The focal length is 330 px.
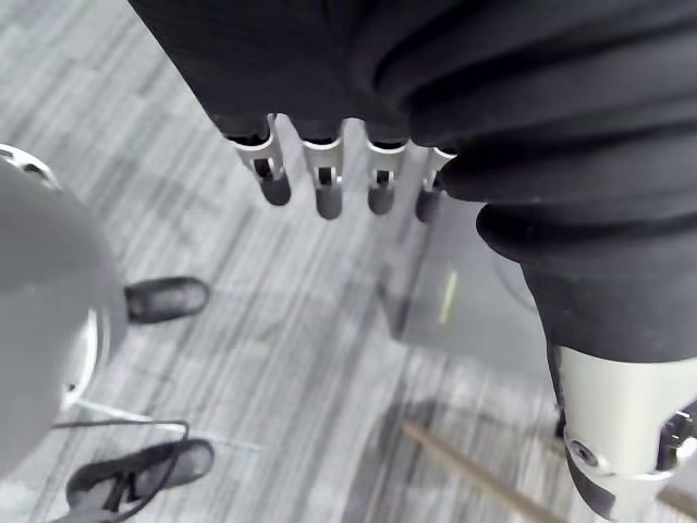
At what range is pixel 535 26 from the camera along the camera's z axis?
36 millimetres

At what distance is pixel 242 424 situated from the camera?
0.569 m

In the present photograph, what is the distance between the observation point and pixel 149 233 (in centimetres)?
53.7

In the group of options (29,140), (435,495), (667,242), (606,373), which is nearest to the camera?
(667,242)

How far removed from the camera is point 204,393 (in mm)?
552

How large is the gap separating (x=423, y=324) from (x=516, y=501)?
0.939 feet

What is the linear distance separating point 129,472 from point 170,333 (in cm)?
21.4

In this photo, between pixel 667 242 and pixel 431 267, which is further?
pixel 431 267

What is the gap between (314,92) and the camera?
0.076 metres

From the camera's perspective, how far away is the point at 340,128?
0.387ft

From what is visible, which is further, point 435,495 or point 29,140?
point 435,495

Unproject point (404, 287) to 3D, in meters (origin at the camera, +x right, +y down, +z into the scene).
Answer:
(0.101, 0.031, 0.704)

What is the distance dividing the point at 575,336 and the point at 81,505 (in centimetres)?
67.5

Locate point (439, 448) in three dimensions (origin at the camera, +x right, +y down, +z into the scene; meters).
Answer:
(0.143, 0.305, 0.574)

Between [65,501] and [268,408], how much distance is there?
0.306 metres

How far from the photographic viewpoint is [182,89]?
0.570 meters

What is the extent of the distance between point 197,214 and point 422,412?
0.586 meters

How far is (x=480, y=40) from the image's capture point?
0.041 meters

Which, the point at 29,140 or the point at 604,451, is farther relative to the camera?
the point at 29,140

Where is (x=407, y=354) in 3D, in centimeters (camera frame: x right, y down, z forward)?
(10.7, 17.4, 69.5)

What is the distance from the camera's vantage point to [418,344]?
60.5 centimetres

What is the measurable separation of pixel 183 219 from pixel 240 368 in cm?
27.3

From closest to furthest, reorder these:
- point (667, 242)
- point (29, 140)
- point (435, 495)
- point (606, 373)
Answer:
point (667, 242), point (606, 373), point (29, 140), point (435, 495)
